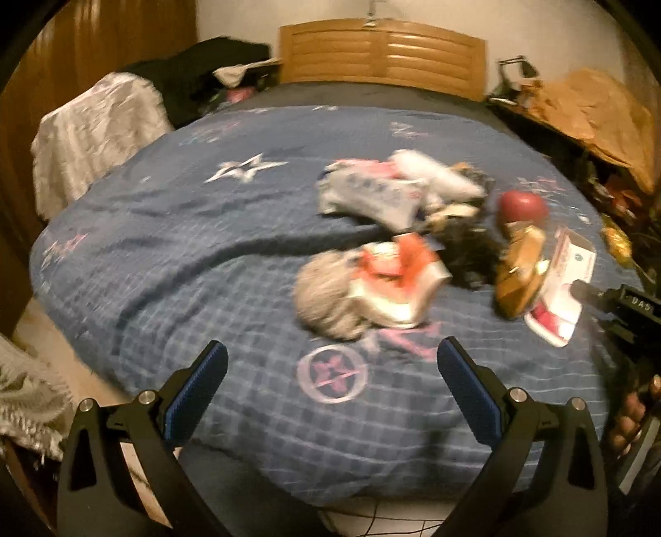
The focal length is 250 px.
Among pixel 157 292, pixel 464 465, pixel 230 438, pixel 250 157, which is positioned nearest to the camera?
pixel 464 465

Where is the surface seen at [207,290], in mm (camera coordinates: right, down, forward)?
(-108, 15, 200)

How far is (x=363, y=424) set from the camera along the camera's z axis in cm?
13.7

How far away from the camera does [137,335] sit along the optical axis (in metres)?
0.168

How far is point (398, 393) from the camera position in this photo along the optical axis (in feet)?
0.484

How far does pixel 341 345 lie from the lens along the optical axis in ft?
0.564

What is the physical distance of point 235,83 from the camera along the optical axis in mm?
1159

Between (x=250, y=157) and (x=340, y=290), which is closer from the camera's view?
(x=340, y=290)

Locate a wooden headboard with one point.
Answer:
(383, 54)

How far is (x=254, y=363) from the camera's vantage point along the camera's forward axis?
163 millimetres

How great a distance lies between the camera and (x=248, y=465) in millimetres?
132

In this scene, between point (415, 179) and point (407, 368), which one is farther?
point (415, 179)

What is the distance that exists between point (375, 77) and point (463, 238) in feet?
5.803

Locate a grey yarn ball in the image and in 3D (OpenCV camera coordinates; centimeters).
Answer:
(326, 301), at (-0.4, 1.8, 16.4)

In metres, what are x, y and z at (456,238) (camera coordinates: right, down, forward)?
(0.112, -0.031, 0.209)

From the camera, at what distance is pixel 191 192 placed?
348 mm

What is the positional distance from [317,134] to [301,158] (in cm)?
16.4

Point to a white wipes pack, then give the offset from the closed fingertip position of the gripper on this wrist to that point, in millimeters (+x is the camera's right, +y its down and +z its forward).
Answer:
[372,198], offset (40, -111, 118)

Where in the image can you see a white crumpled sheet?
[95, 136]

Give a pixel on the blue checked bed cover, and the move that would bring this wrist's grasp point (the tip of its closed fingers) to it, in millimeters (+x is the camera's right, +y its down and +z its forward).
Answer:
[206,256], offset (-115, -50, 81)

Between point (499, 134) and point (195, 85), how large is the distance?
165.5cm

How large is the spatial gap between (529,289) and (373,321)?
5.28 inches
